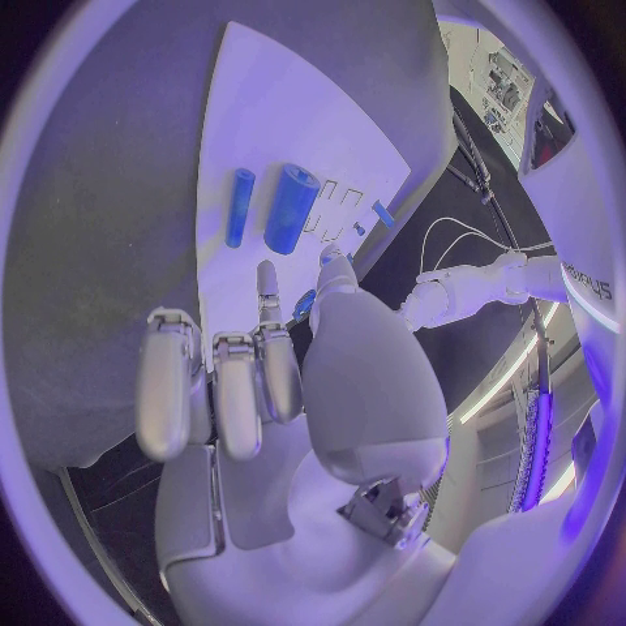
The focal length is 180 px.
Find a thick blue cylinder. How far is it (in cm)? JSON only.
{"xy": [296, 192], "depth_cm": 12.1}
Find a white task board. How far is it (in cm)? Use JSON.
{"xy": [279, 124], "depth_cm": 9.3}
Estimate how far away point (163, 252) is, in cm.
10.3
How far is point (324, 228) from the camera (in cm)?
20.8
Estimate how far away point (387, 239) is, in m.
0.632
